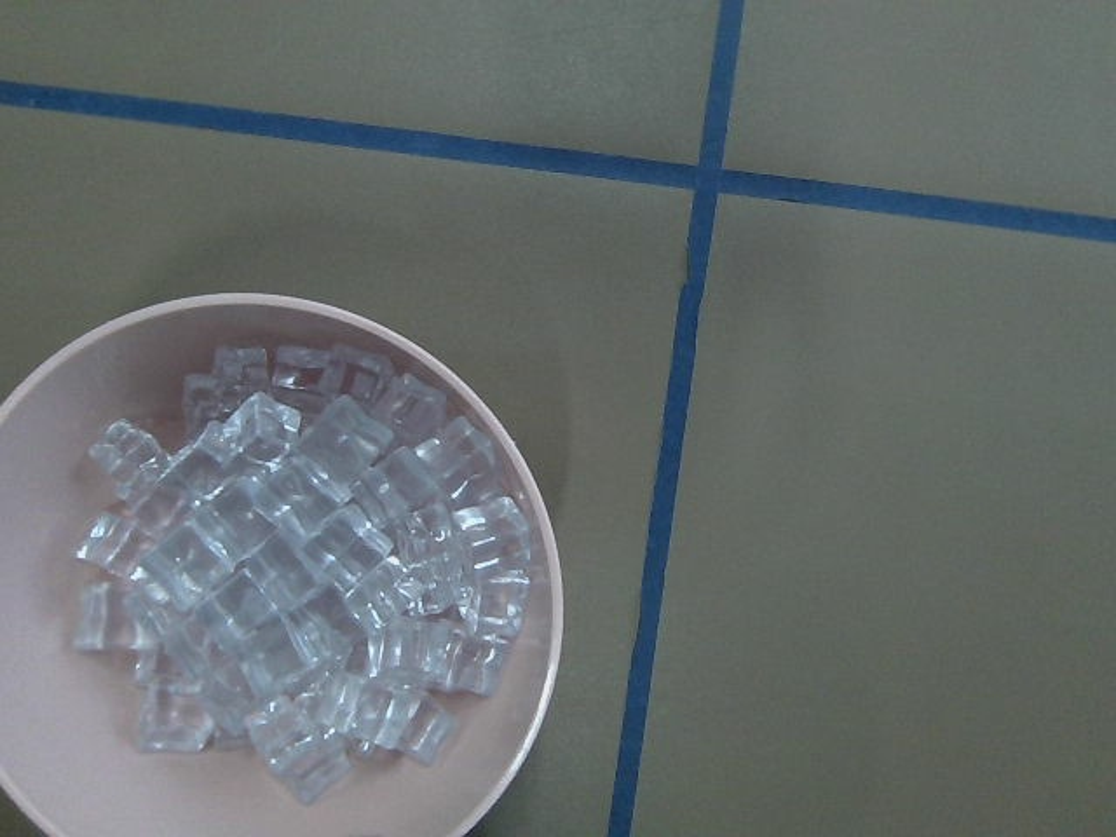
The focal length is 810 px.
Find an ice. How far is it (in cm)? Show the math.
Position in the image: (176, 724)
Edges: (139, 714), (209, 735)
Size in pixels = sqrt((209 - 139)^2 + (735 - 714)^2) = 73 px
Actual size: about 2.7 cm
Depth = focal length * actual size / size in pixels = 810 * 2.7 / 73 = 30.0 cm
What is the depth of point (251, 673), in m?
0.303
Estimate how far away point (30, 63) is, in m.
0.342
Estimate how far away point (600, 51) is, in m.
0.342
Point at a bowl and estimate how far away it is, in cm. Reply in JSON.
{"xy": [72, 766], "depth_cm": 28.6}
